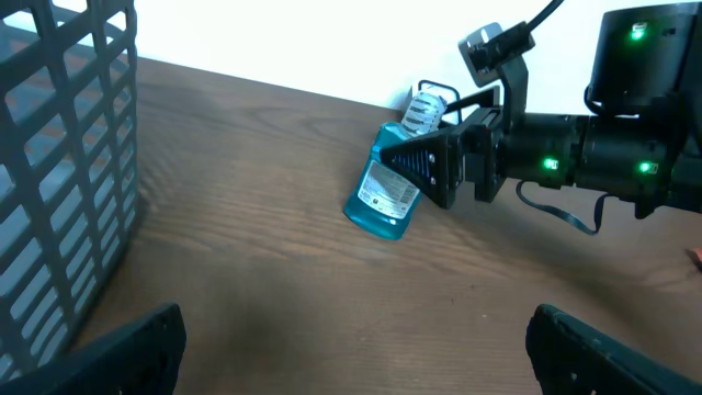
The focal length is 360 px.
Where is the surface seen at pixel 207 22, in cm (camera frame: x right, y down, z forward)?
(-22.0, -26.5, 53.3)

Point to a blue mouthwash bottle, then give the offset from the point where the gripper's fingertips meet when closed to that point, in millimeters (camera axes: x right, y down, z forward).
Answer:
(386,188), offset (37, -45, 289)

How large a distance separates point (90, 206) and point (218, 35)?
425 mm

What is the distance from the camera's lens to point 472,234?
47.5 cm

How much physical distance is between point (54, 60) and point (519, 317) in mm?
443

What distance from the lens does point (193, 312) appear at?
1.002 feet

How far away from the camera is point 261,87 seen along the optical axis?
58.9cm

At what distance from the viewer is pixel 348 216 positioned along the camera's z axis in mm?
432

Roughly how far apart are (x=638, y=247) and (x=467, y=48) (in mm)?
507

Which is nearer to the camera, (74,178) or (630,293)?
(74,178)

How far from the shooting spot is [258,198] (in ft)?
1.370

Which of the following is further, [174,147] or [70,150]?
[174,147]

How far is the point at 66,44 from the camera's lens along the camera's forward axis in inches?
5.98

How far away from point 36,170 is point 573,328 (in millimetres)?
204

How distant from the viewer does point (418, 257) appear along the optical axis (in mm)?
420

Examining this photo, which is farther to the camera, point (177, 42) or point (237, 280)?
point (177, 42)

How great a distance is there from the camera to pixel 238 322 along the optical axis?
31.0 cm

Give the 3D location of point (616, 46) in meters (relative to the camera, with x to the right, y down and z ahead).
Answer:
(0.174, -0.100, 0.232)
